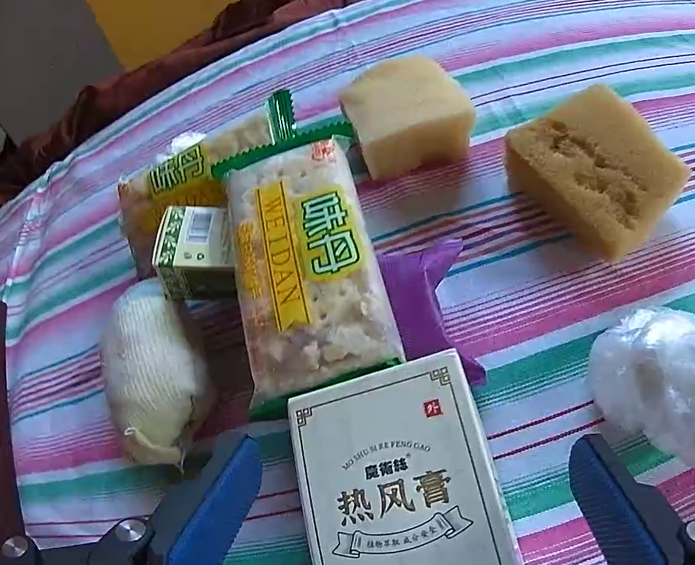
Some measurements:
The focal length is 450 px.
Q: Could you estimate how far pixel (658, 387) is from the camera? Give it in cm.
A: About 11.1 cm.
Q: What's farther from the viewpoint: pixel (586, 281) or pixel (661, 72)?
A: Pixel (661, 72) lies farther out.
Q: Distance from camera to pixel (238, 227): does it exceed 10 cm? Write 1 for yes and 0 for no.
A: 1
Q: What's the camera depth reading for pixel (262, 343)? Give it in cm.
A: The depth is 14.7 cm.
Q: Camera-wise, pixel (148, 455) or pixel (322, 349), which is closer?
A: Pixel (322, 349) is closer to the camera.
